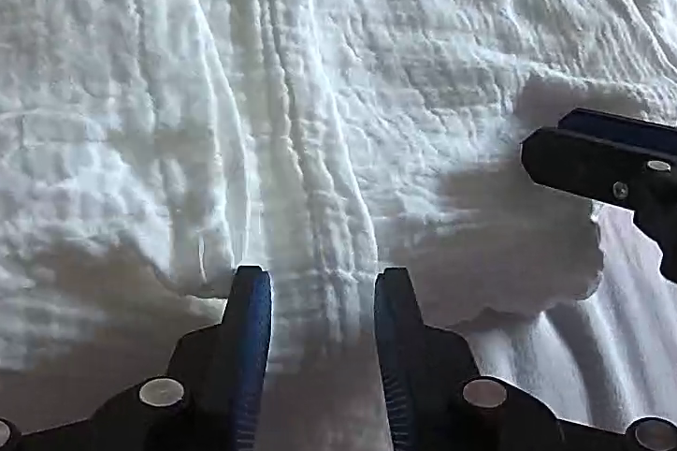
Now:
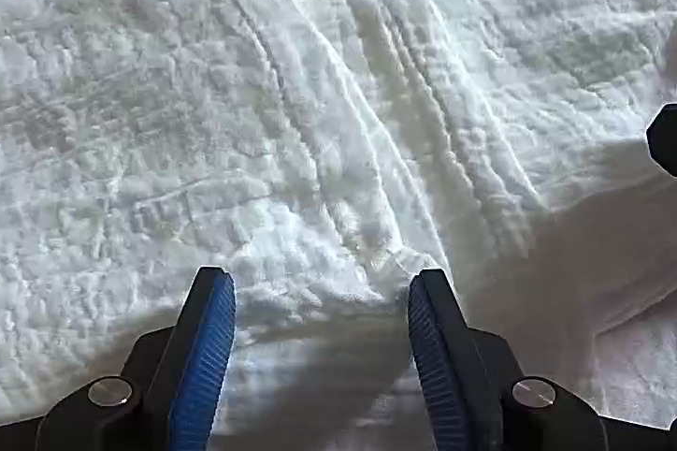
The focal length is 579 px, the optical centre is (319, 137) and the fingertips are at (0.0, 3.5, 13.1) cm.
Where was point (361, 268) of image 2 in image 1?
[175, 230]
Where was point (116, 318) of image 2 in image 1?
out of view
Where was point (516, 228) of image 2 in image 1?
[336, 229]
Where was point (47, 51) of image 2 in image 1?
out of view
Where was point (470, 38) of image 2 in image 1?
[334, 31]
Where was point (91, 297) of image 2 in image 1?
out of view
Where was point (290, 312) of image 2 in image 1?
[97, 258]
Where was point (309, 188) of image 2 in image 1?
[144, 141]
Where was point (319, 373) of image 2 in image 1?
[114, 330]
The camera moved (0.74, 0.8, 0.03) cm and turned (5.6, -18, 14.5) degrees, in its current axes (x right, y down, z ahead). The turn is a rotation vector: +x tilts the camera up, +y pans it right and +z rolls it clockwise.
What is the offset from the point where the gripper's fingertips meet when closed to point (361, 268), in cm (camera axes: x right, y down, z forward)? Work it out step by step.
Same point in image 1: (175, 230)
Lens distortion: too large to triangulate
Depth ≈ 13.6 cm
Right of the camera = (x − centre x) × depth ÷ focal length = (361 − 319) × 13.6 ÷ 579 = 1.0 cm
Down from the camera = (y − centre y) × depth ÷ focal length = (268 − 137) × 13.6 ÷ 579 = 3.1 cm
Offset = (right, down, depth) − fingertips = (1.0, 3.1, 13.6) − (0.0, 3.5, 13.1) = (1.0, -0.4, 0.5) cm
Would closing now pinch that exact spot? maybe
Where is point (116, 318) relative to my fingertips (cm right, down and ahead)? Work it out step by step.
Same point in image 1: out of view, so can't triangulate
Depth ≈ 13.5 cm
Right of the camera ≈ -5.1 cm
Down from the camera ≈ 4.6 cm
Offset = (right, down, depth) − fingertips = (-5.1, 4.6, 13.5) − (0.0, 3.5, 13.1) = (-5.1, 1.1, 0.4) cm
Would closing now pinch that exact spot? no
